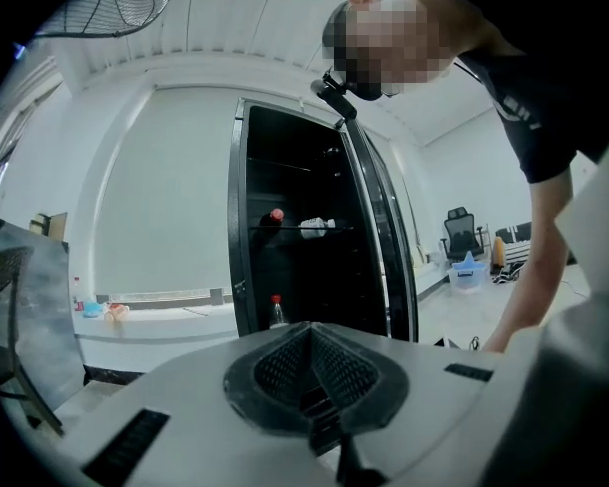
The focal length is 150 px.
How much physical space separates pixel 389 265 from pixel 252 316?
0.344 metres

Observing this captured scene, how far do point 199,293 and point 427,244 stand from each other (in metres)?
2.622

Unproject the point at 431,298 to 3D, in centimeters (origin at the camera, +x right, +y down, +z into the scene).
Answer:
(145.4, 62.8, 135.6)

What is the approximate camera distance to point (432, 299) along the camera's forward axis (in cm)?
132.3

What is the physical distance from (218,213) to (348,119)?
2.997 feet

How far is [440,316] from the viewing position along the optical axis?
0.904 metres

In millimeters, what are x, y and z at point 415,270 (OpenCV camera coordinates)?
(1191, 287, 1383)

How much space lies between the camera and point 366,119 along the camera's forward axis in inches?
73.54

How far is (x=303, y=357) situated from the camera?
0.304 ft

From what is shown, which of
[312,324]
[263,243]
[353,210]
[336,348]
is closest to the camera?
[336,348]

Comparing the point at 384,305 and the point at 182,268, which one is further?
the point at 182,268

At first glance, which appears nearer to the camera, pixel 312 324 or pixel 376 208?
pixel 312 324

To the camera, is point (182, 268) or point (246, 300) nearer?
point (246, 300)

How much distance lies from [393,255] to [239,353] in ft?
1.289

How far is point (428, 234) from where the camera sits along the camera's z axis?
6.041ft

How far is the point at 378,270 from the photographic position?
391 mm

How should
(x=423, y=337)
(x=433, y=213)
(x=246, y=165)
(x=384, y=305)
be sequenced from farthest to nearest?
1. (x=433, y=213)
2. (x=423, y=337)
3. (x=384, y=305)
4. (x=246, y=165)

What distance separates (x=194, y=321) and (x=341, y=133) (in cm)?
101.1

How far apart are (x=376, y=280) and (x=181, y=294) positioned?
41.44 inches

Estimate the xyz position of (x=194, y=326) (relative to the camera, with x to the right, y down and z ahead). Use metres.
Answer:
(-0.524, 0.391, 0.571)

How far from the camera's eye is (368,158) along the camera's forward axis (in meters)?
0.404

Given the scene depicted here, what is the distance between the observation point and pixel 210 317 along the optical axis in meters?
0.612

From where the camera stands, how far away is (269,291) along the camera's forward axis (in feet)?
1.821
